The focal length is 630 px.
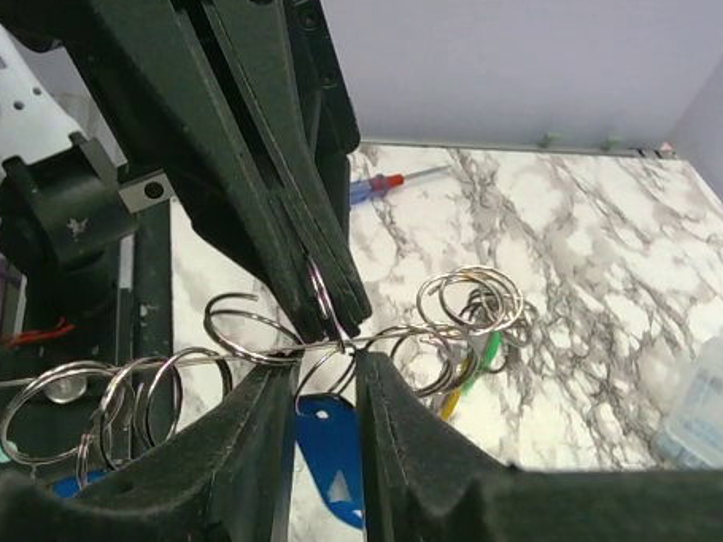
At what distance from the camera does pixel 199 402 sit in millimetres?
476

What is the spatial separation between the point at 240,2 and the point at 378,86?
25.11 inches

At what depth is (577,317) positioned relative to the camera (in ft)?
2.06

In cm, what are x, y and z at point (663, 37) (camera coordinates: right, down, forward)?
(38.4, -29.7, 79.9)

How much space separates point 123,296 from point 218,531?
0.48 meters

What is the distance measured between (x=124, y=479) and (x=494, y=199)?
686mm

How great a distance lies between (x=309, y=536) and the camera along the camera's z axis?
1.393 ft

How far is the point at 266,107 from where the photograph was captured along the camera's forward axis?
0.14m

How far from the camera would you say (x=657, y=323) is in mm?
644

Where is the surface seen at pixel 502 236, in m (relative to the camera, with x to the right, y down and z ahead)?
(0.154, -0.038, 0.685)

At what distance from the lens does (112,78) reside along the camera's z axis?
164 mm

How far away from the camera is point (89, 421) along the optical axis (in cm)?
43.9

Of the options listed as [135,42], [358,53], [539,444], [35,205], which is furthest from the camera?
[358,53]

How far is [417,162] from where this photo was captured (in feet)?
2.44

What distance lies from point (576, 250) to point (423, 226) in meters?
0.18

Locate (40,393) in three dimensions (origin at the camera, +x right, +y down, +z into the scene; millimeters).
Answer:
(-237, 90, 450)

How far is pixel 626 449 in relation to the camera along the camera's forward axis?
1.739 ft

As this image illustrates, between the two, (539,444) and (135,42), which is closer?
(135,42)

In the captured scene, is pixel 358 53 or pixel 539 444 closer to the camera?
pixel 539 444

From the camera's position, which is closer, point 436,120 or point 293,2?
point 293,2

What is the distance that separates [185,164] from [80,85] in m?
0.59

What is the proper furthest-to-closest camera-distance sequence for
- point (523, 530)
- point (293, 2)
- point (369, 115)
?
point (369, 115) → point (293, 2) → point (523, 530)

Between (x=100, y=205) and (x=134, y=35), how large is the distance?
30.3 centimetres
